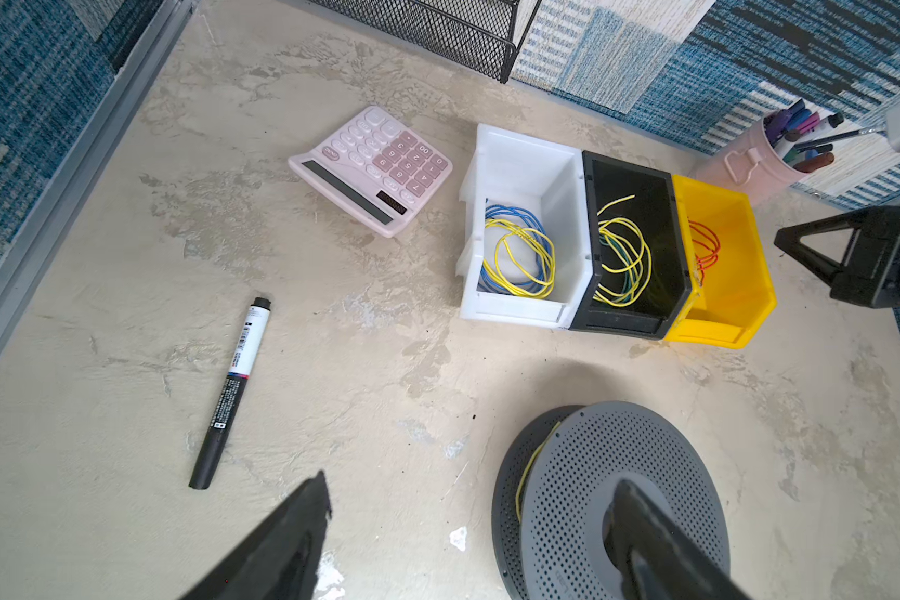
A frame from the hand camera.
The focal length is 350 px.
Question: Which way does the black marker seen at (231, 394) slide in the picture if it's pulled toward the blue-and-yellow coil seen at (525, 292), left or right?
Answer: Right

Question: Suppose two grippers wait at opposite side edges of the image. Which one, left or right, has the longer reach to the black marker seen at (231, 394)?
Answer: Right

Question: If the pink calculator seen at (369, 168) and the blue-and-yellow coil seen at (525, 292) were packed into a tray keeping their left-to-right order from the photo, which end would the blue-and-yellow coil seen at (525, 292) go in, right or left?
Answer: Right

